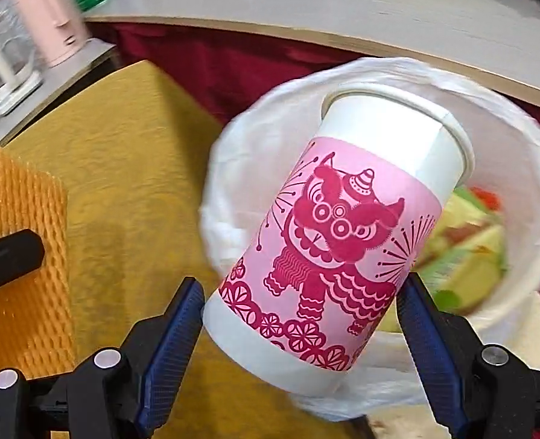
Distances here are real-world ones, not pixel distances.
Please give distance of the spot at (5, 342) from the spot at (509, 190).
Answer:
About 0.362 m, straight-line.
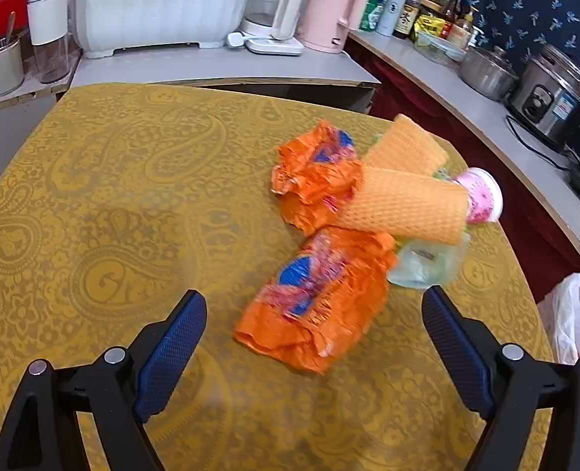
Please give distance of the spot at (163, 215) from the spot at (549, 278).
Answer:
About 0.729 m, straight-line.
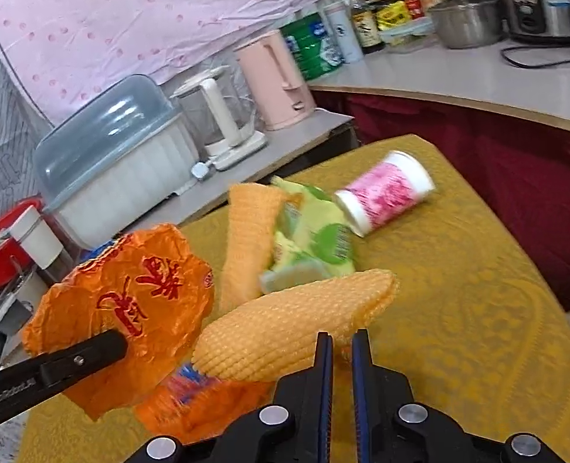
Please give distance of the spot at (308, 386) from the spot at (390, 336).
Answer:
About 0.193 m, straight-line.
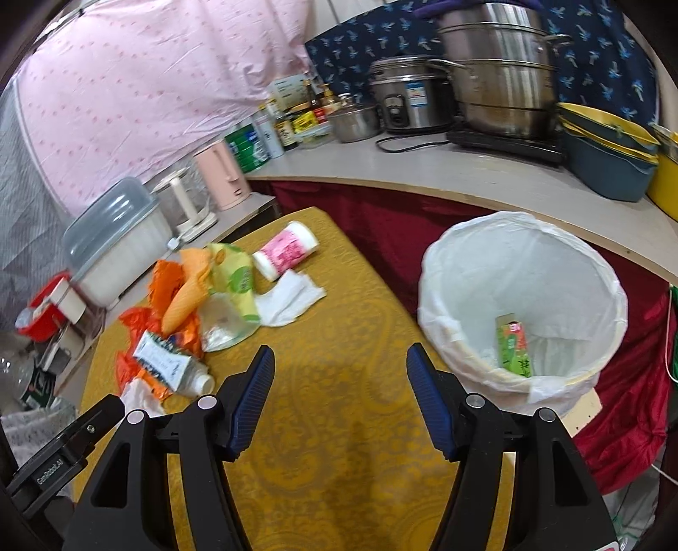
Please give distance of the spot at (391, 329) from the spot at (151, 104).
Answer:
About 1.102 m, straight-line.
